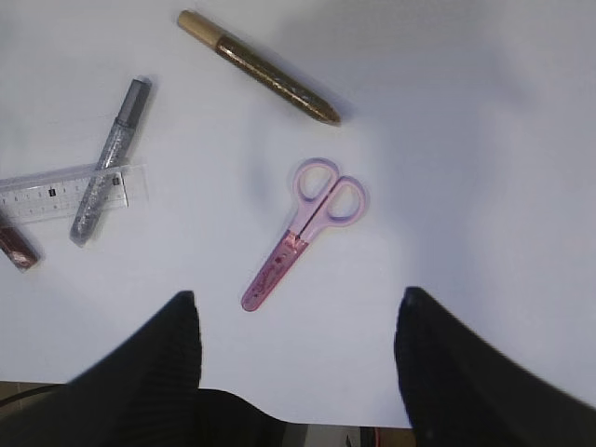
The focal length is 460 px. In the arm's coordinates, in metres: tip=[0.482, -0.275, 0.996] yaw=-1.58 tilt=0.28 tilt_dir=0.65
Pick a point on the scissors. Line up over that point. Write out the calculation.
Scissors: at (313, 218)
Spot straight below the gripper: (339, 184)
Offset right in the image ≈ -0.018 m
Offset up in the image ≈ -0.024 m
Image right, in the arm's axes = (cos(yaw), sin(yaw)) = (cos(-1.58), sin(-1.58)) = (-0.009, -1.000)
Image up, in the arm's axes = (-sin(yaw), cos(yaw)) = (1.000, -0.009)
Move = offset right · image right + offset up · image up = -0.018 · (-0.009, -1.000) + (-0.024) · (1.000, -0.009) = (-0.024, 0.018) m
New position = tip + move = (0.482, -0.275) + (-0.024, 0.018) = (0.458, -0.257) m
Length of the move = √((-0.024)² + 0.018²) = 0.030 m
Lined up already (within 0.02 m)? 0.030 ≥ 0.02, so no
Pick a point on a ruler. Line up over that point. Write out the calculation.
Ruler: at (35, 197)
Spot straight below the gripper: (339, 184)
Offset right in the image ≈ -0.221 m
Offset up in the image ≈ -0.013 m
Image right, in the arm's axes = (cos(yaw), sin(yaw)) = (cos(-1.58), sin(-1.58)) = (-0.009, -1.000)
Image up, in the arm's axes = (-sin(yaw), cos(yaw)) = (1.000, -0.009)
Move = offset right · image right + offset up · image up = -0.221 · (-0.009, -1.000) + (-0.013) · (1.000, -0.009) = (-0.011, 0.221) m
New position = tip + move = (0.482, -0.275) + (-0.011, 0.221) = (0.471, -0.054) m
Length of the move = √((-0.011)² + 0.221²) = 0.221 m
Lined up already (within 0.02 m)? 0.221 ≥ 0.02, so no
